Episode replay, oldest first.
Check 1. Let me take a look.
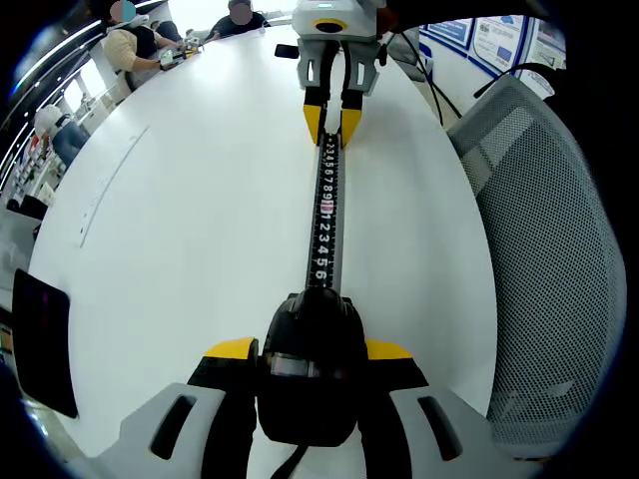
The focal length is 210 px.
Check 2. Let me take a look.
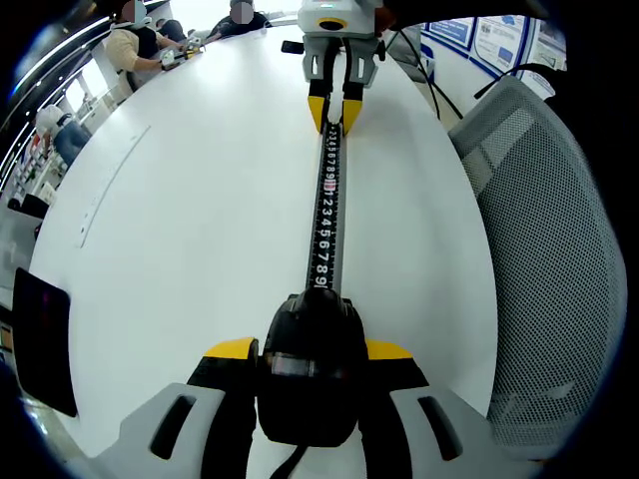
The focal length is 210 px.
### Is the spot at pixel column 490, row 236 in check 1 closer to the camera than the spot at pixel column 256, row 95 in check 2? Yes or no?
Yes

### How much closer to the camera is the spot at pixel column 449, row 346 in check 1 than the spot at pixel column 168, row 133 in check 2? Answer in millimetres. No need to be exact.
127

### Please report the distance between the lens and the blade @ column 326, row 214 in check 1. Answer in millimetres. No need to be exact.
195

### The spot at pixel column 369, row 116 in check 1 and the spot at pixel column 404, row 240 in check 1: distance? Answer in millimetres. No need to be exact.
202

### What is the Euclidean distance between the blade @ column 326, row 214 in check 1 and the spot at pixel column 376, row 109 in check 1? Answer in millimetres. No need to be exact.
217

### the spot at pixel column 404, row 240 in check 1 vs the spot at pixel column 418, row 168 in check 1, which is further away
spot at pixel column 418, row 168 in check 1

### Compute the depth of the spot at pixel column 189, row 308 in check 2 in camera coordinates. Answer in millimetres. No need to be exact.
168

